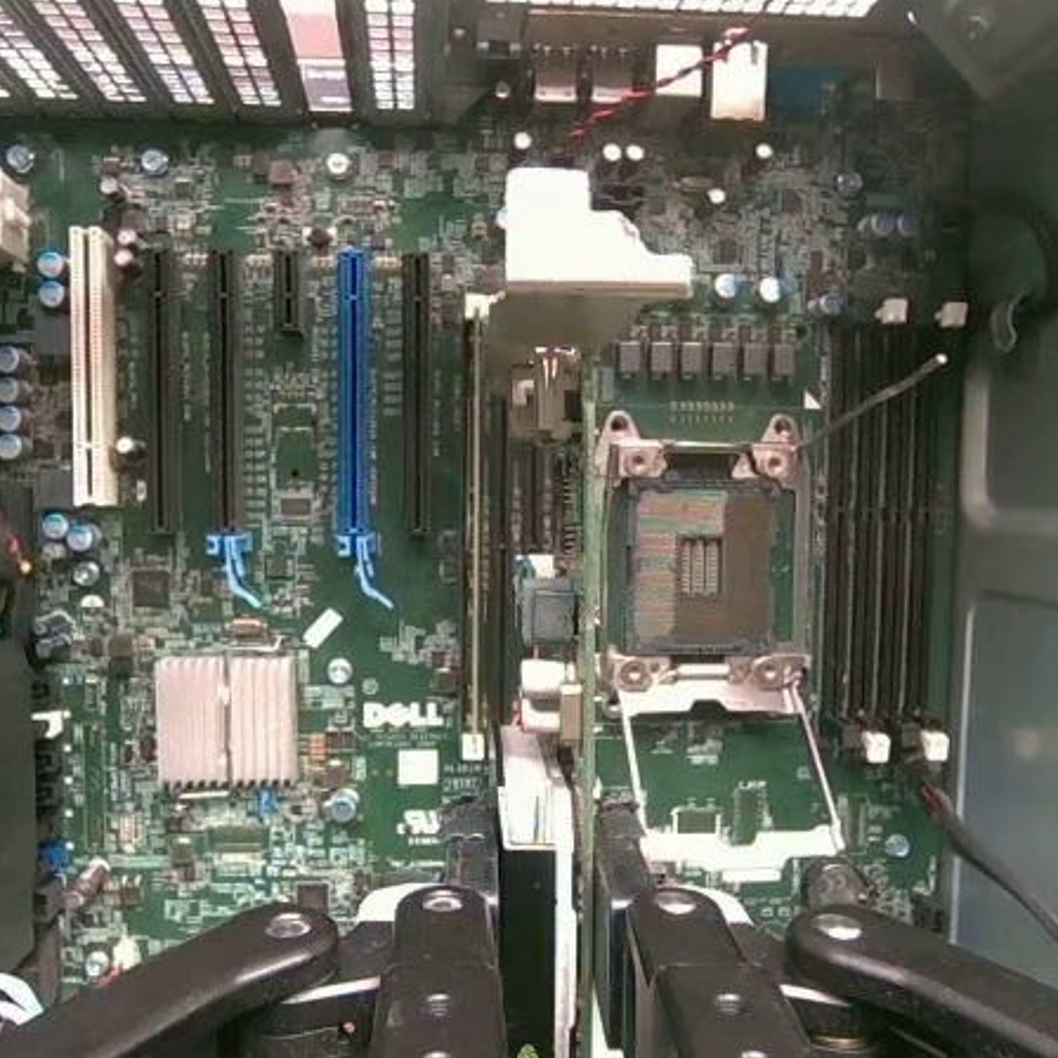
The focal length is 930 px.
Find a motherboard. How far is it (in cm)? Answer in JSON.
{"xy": [317, 532], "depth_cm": 30.7}
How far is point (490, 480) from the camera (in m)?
0.306
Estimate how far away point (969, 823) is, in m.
0.316
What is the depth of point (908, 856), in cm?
33.0
